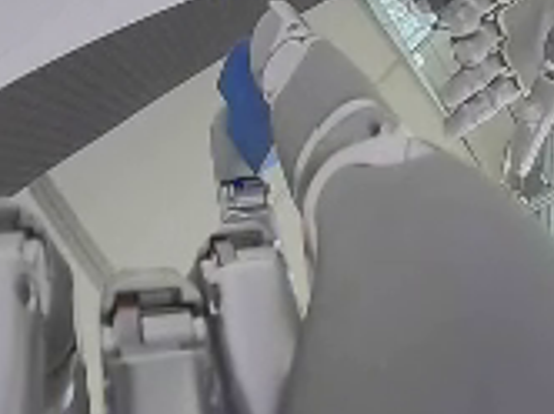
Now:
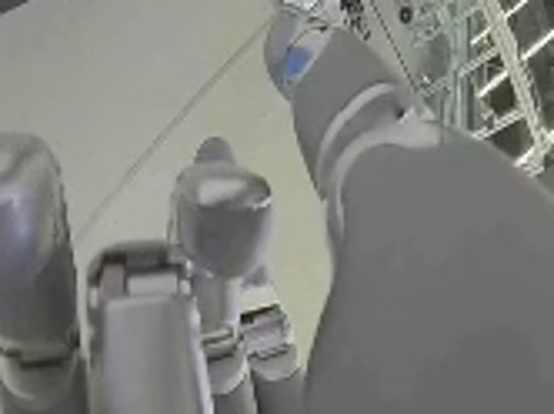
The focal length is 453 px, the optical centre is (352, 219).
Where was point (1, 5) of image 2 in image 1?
[187, 73]
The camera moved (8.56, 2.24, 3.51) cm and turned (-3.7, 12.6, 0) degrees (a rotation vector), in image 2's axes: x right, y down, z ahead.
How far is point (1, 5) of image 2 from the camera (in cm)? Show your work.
In image 1: (187, 73)
Lens distortion: too large to triangulate
Estimated depth ≈ 34.8 cm
